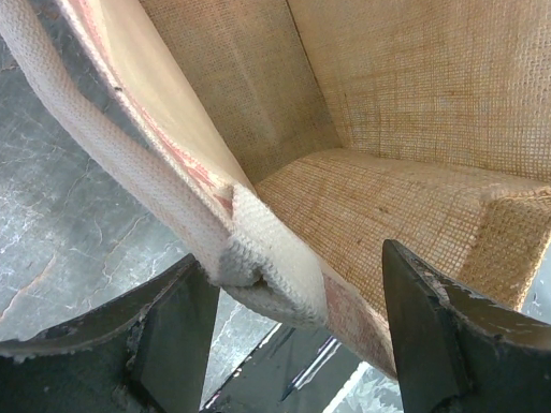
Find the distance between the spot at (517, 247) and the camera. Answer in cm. It's about 13.4 cm away.
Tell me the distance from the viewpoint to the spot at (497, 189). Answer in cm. About 16.0 cm from the camera.
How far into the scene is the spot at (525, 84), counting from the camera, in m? It's about 0.189 m away.
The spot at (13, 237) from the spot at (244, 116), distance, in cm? About 18.1 cm apart.
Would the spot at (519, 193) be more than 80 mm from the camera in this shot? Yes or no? Yes.
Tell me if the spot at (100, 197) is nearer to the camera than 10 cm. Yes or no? No.
